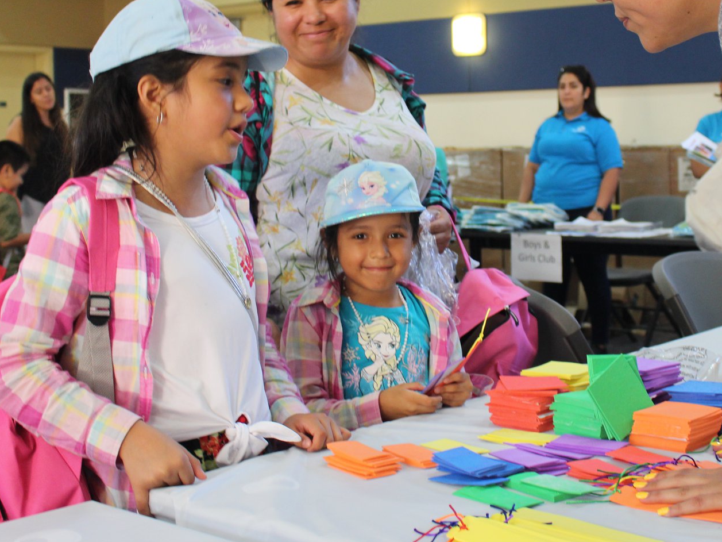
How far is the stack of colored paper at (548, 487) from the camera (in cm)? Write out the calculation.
Edges: (508, 478), (601, 491)
Real size ≈ 12.3 cm
Size in pixels = √((601 - 508)² + (491 - 478)²) = 94 px
Focal length ≈ 930 px
Distance = focal length · real size / size in pixels = 930 · 12.3 / 94 = 121.7 cm
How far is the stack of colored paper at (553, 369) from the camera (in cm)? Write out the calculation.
Edges: (520, 372), (588, 378)
Real size ≈ 12.6 cm
Size in pixels = √((588 - 520)² + (378 - 372)²) = 68 px
Distance = focal length · real size / size in pixels = 930 · 12.6 / 68 = 172.3 cm
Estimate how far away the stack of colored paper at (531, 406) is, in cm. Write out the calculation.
Edges: (490, 391), (566, 391)
Real size ≈ 13.1 cm
Size in pixels = 566 - 490 = 76 px
Distance = focal length · real size / size in pixels = 930 · 13.1 / 76 = 160.3 cm
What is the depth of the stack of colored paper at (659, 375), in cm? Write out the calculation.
Edges: (638, 370), (681, 370)
Real size ≈ 7.9 cm
Size in pixels = 681 - 638 = 43 px
Distance = focal length · real size / size in pixels = 930 · 7.9 / 43 = 170.9 cm
